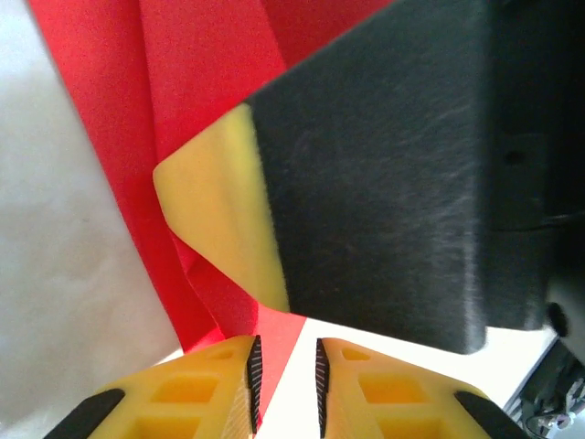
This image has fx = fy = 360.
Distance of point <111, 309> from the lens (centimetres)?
8.7 cm.

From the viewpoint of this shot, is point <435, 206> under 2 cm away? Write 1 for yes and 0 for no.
0

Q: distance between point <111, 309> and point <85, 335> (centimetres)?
0.8 cm.

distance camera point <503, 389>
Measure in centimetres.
24.7 cm.

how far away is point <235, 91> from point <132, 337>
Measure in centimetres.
6.9 cm.

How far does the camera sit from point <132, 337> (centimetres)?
9.1 cm.

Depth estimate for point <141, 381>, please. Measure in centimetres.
6.7 cm.

